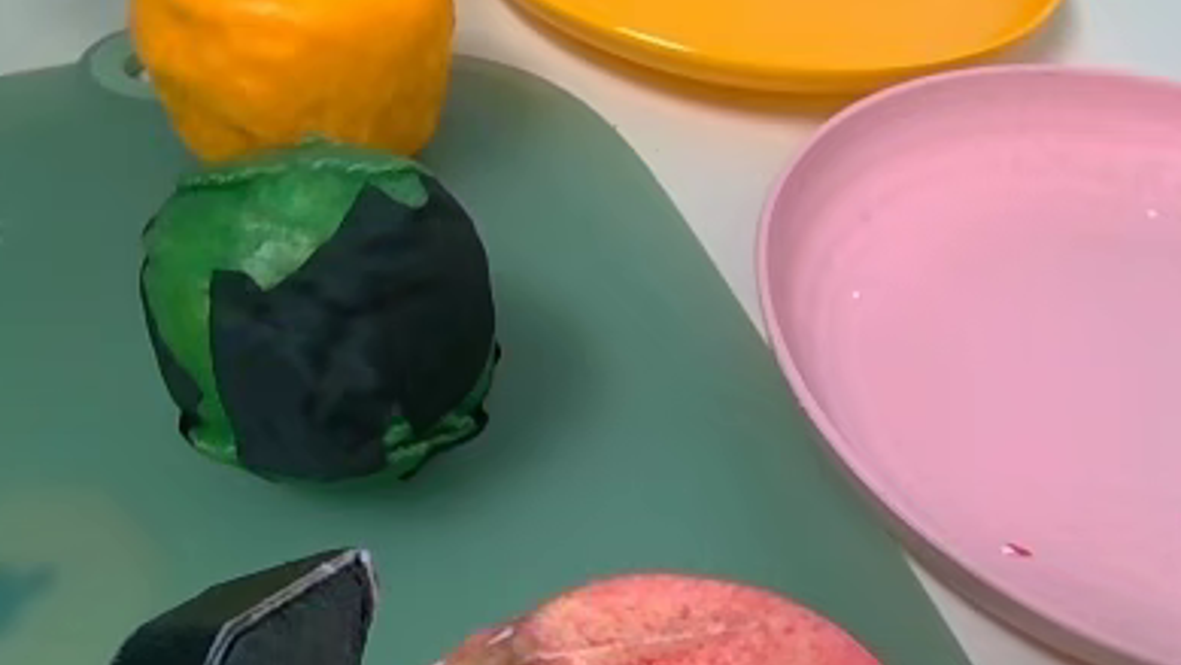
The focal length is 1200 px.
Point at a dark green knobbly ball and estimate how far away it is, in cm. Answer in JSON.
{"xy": [314, 271], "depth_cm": 19.0}
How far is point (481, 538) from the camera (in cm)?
22.8
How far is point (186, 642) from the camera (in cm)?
7.6
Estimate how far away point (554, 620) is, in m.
0.14
